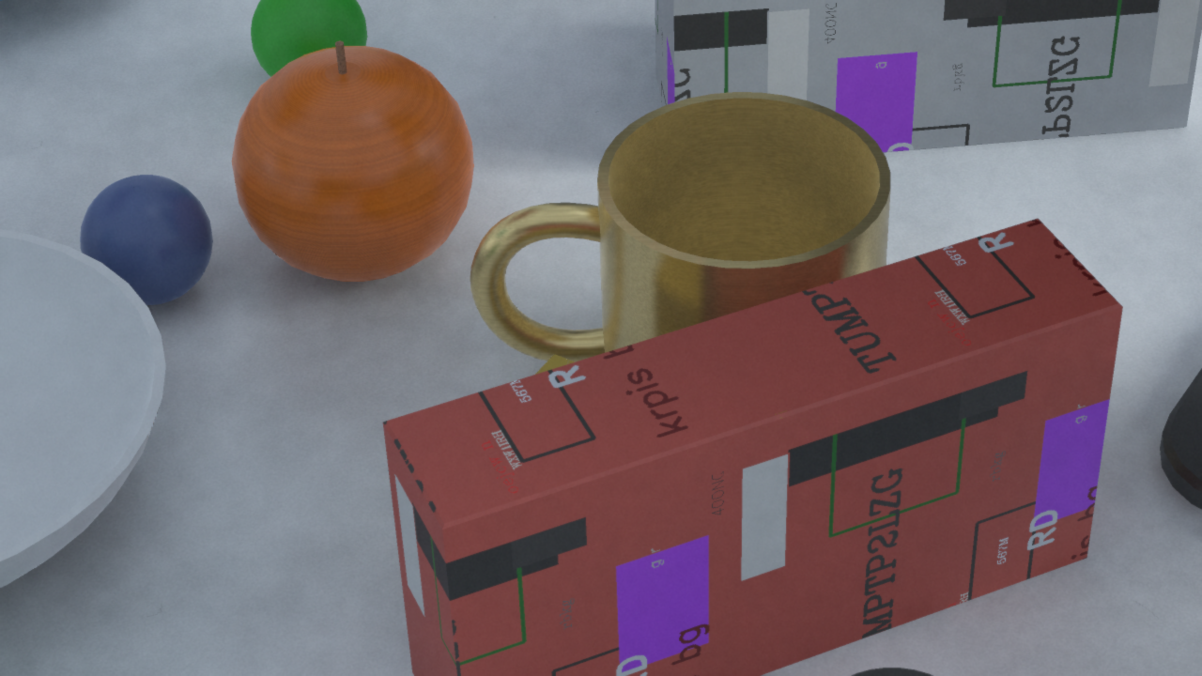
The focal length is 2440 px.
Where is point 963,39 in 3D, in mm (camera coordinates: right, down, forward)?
(115, -94, 774)

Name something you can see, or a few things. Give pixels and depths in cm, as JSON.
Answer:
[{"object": "box", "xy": [764, 474], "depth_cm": 58.3}]

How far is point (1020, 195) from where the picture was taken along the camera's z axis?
2.562 feet

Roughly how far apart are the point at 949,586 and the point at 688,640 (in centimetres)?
7.7

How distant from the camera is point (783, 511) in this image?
1.948ft

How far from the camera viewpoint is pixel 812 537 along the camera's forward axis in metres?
0.604

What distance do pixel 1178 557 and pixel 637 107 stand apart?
259 mm

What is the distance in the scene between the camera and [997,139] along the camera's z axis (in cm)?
80.1

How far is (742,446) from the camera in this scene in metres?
0.573

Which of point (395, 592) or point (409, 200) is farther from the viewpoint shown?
point (409, 200)

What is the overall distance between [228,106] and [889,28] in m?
0.227

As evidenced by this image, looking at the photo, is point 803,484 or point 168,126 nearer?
point 803,484

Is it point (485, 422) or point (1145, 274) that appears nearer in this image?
point (485, 422)

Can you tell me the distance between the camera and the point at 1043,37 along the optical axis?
0.776 m

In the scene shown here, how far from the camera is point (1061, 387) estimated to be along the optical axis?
60.9 centimetres

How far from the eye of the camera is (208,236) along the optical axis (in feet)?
2.429

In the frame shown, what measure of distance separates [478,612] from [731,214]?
19.1cm

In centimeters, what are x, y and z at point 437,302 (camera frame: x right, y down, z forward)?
(-5.0, -1.1, 74.9)
